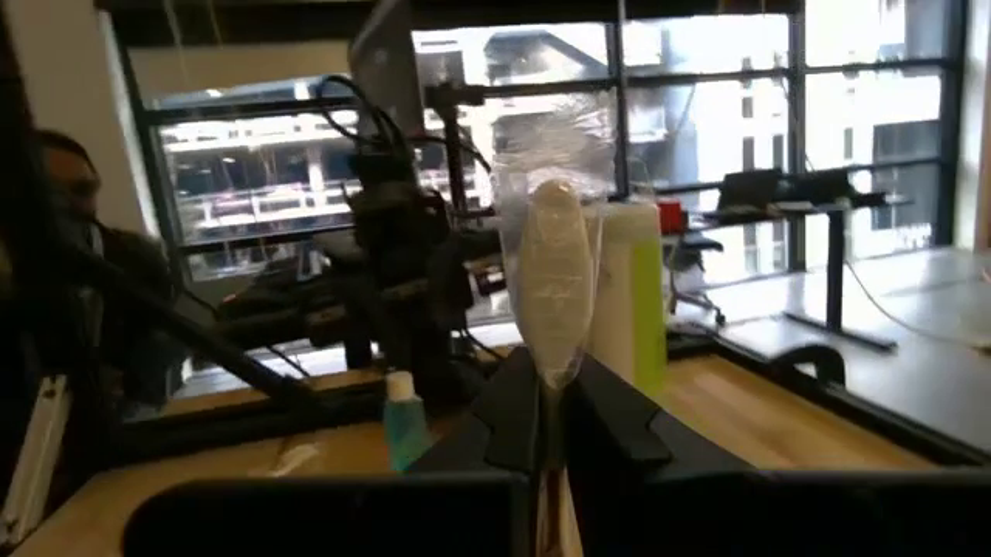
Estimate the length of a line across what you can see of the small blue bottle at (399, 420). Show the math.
True span ≈ 3.7 cm
Opposite edges: (384, 423), (425, 417)
Apparent span = √((425 − 384)² + (423 − 417)²) = 41 px
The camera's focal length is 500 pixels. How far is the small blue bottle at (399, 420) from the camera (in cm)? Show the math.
Distance = focal length × true span ÷ apparent span = 500 × 3.7 ÷ 41 = 45.1 cm
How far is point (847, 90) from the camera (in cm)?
372.3
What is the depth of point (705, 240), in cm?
330.4
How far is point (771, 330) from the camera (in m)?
3.036
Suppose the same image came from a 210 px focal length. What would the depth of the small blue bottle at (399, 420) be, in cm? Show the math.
Distance = focal length × true span ÷ apparent span = 210 × 3.7 ÷ 41 = 19.0 cm
